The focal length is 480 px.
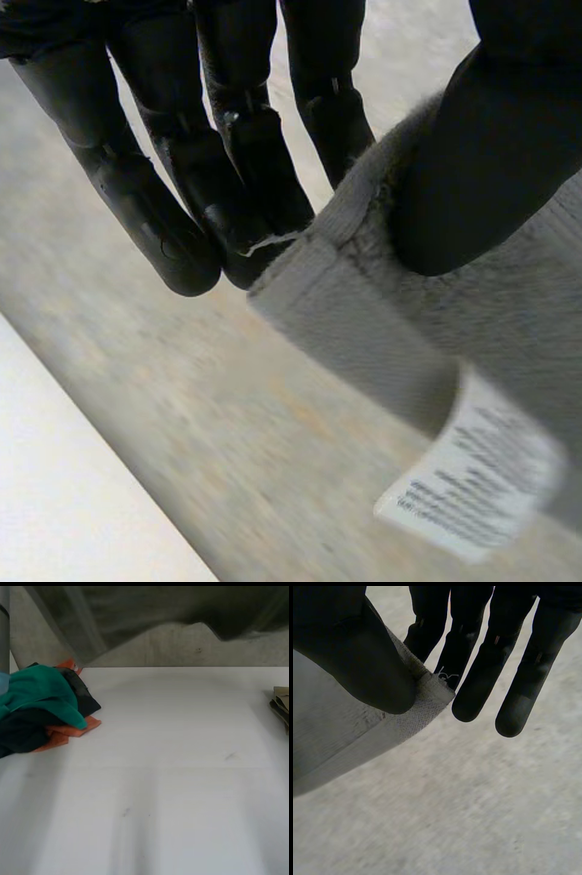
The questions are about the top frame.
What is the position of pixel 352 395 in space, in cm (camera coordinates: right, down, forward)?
(6.9, 11.8, 53.2)

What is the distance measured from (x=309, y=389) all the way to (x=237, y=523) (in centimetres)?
17.7

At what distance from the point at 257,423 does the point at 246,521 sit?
111mm

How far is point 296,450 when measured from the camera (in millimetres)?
539

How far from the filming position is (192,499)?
56.7 cm

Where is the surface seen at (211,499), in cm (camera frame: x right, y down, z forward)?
(-9.3, 24.7, 56.0)

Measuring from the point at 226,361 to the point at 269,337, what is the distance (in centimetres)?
6.2

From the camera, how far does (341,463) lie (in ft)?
1.725

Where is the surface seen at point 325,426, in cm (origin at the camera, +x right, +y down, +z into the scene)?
(3.9, 15.3, 53.5)

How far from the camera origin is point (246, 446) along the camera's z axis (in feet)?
1.824

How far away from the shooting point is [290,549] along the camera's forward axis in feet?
1.727

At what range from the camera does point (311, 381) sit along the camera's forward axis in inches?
21.46

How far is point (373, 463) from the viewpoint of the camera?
0.518m

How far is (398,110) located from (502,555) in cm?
47.1

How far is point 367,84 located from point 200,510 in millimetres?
520

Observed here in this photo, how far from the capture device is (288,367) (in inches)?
21.81

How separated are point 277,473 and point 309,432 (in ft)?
0.201

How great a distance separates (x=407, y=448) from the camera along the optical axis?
0.513 m
